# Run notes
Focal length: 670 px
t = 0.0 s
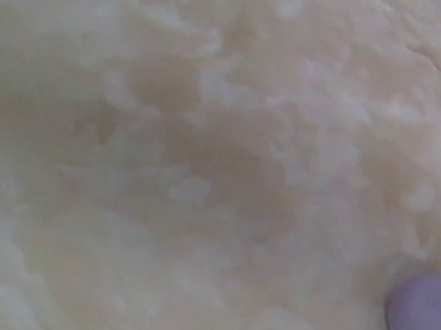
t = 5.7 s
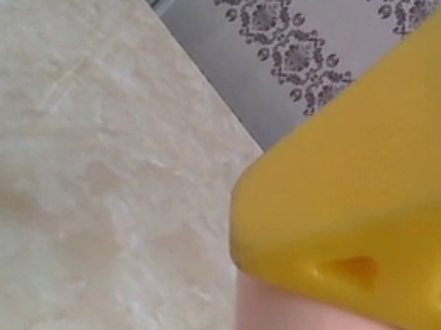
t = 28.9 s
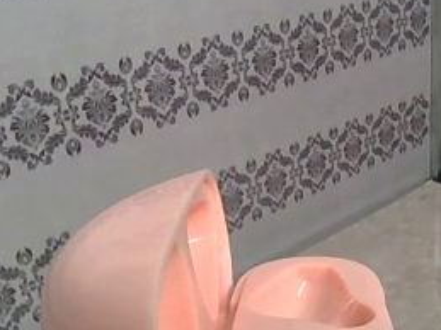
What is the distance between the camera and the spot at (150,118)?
0.610m

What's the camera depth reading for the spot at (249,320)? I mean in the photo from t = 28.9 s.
0.086m

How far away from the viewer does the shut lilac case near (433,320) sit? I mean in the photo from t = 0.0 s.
0.317m

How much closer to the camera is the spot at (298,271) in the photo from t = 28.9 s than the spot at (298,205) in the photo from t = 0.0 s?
0.250m

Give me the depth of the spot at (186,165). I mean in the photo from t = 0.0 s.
0.335m

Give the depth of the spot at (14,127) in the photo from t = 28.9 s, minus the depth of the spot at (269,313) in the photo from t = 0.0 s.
0.227m

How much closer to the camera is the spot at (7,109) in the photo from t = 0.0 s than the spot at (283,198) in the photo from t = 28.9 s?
0.411m

